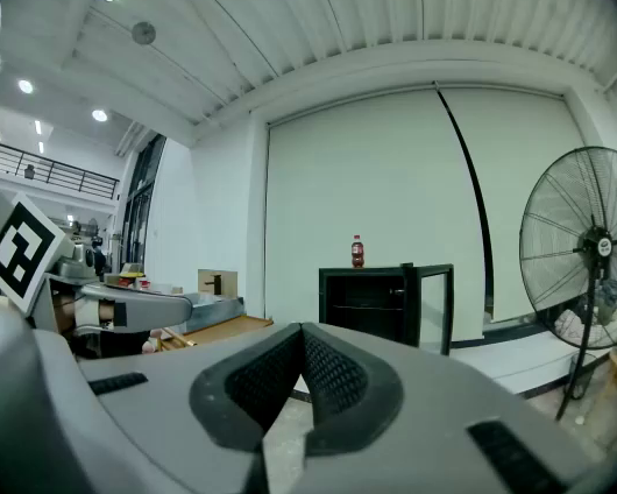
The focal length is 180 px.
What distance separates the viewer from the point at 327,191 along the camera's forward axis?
1395mm

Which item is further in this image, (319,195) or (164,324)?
(319,195)

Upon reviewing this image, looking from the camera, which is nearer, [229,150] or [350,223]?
[350,223]

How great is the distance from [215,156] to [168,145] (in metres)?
2.089

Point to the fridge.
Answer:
(373, 302)

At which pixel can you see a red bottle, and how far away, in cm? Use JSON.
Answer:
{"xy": [356, 251], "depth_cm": 86.3}

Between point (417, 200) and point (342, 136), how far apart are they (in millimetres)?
845

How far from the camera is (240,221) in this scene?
147.2 centimetres

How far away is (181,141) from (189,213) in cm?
116.3

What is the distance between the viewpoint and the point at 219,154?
1.757 meters

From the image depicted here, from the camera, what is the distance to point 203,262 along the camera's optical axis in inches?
64.26

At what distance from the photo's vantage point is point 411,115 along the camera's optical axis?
1.170m

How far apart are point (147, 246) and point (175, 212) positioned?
1108mm

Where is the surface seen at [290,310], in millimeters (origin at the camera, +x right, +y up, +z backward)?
(-146, -528, -1410)

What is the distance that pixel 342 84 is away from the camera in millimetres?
1284

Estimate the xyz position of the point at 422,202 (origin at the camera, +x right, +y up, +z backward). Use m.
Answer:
(0.804, 0.309, -1.108)

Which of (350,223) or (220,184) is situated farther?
(220,184)

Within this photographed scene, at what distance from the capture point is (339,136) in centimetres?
140.9

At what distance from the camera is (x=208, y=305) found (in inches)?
41.44
